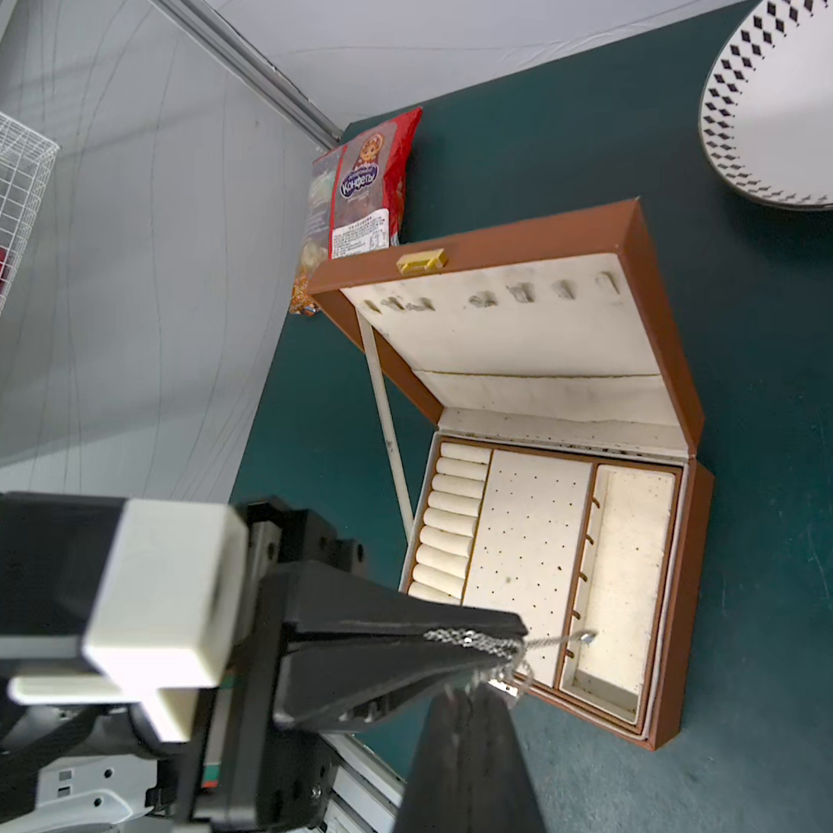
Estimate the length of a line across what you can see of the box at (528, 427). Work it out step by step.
Actual size ≈ 29.4 cm
Edge pixels: (470, 232), (622, 737)
Apparent size = √((622 - 470)² + (737 - 232)²) = 527 px
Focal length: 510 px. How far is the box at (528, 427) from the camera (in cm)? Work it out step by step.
Depth = focal length × actual size / apparent size = 510 × 29.4 / 527 = 28.5 cm
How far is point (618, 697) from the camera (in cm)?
33.9
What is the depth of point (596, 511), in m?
0.369
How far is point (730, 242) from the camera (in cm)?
42.3
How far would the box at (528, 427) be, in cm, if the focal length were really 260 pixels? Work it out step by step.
Depth = focal length × actual size / apparent size = 260 × 29.4 / 527 = 14.5 cm
